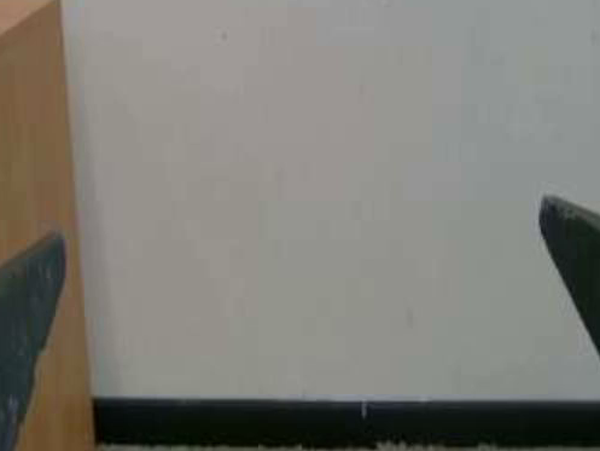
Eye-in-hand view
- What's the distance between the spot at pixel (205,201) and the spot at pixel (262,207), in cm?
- I get 7 cm.
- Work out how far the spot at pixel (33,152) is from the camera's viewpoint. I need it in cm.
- Roughly 51 cm from the viewpoint.
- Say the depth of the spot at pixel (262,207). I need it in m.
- It's roughly 0.73 m from the lens.
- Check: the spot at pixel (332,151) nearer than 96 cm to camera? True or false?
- true
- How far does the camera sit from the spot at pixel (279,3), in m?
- Around 0.65 m.
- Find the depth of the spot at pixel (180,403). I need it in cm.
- 80 cm, roughly.
